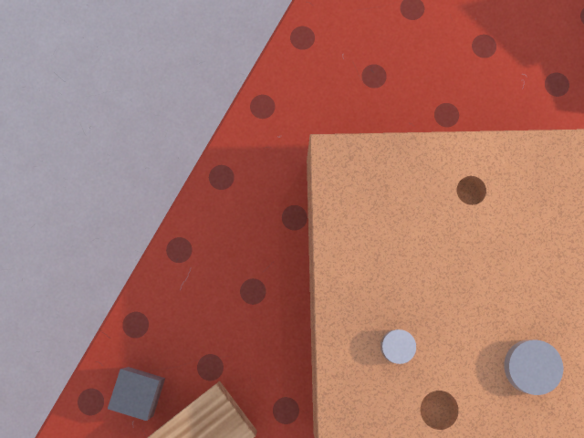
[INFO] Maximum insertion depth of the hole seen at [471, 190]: 0.6 inches
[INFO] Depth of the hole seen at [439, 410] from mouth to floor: 0.5 inches
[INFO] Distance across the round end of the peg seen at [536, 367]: 1.1 inches
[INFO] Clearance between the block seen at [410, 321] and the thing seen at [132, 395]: 3.6 inches
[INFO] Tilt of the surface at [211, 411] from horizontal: 0 deg
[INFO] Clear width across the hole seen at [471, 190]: 0.7 inches
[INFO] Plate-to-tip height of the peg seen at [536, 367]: 0.4 inches
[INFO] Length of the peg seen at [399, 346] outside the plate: 0.4 inches
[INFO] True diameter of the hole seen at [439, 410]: 0.8 inches
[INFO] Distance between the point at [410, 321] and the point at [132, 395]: 6.7 inches
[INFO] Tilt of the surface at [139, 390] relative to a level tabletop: 0 deg
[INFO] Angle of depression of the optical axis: 82 deg
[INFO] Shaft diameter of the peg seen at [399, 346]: 0.7 inches
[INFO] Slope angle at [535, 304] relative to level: 0 deg
